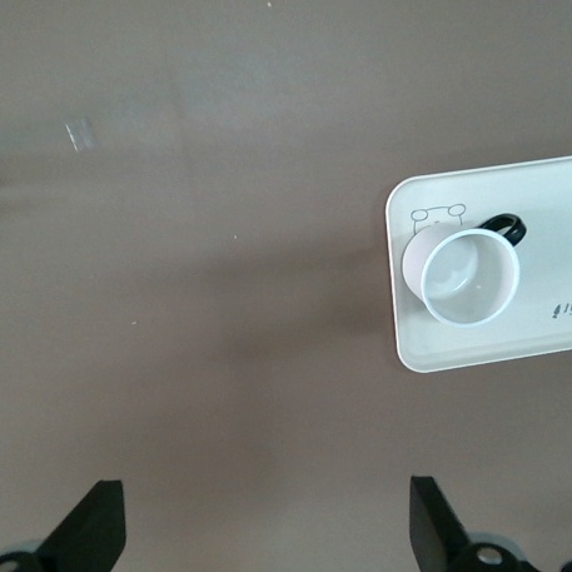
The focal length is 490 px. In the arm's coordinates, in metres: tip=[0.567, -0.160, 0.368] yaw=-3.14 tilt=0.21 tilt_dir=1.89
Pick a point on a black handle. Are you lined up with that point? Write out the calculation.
Black handle: pixel (506, 222)
Spot straight below the gripper: (267, 267)
Gap right in the picture ≈ 0.244 m
Gap up in the picture ≈ 0.044 m
Picture right, in the arm's axes = (cos(yaw), sin(yaw)) = (cos(-3.14), sin(-3.14)) = (-1.000, -0.002)
Picture up, in the arm's axes = (-sin(yaw), cos(yaw)) = (0.002, -1.000)
Move = gap right × picture right + gap up × picture up = 0.244 × (-1.000, -0.002) + 0.044 × (0.002, -1.000) = (-0.244, -0.044) m
Target = tip + move = (0.567, -0.160) + (-0.244, -0.044) = (0.323, -0.204) m
Distance to move = √((-0.244)² + (-0.044)²) = 0.248 m
Lined up (within 0.02 m)? 0.248 ≥ 0.02, so no
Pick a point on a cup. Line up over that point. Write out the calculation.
Cup: pixel (462, 272)
Spot straight below the gripper: (267, 267)
Gap right in the picture ≈ 0.215 m
Gap up in the picture ≈ -0.013 m
Picture right, in the arm's axes = (cos(yaw), sin(yaw)) = (cos(-3.14), sin(-3.14)) = (-1.000, -0.002)
Picture up, in the arm's axes = (-sin(yaw), cos(yaw)) = (0.002, -1.000)
Move = gap right × picture right + gap up × picture up = 0.215 × (-1.000, -0.002) + (-0.013) × (0.002, -1.000) = (-0.215, 0.013) m
Target = tip + move = (0.567, -0.160) + (-0.215, 0.013) = (0.352, -0.147) m
Distance to move = √((-0.215)² + 0.013²) = 0.215 m
Lined up already (within 0.02 m)? 0.215 ≥ 0.02, so no
